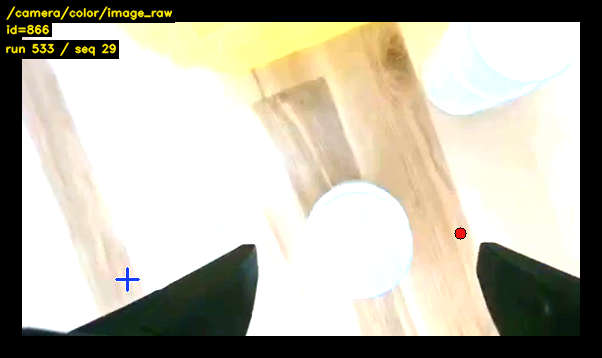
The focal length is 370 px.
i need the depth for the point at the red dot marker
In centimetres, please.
18.5 centimeters.
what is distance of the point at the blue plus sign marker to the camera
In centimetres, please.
20.9 centimeters.
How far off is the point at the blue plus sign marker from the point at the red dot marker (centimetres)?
18.0 centimeters.
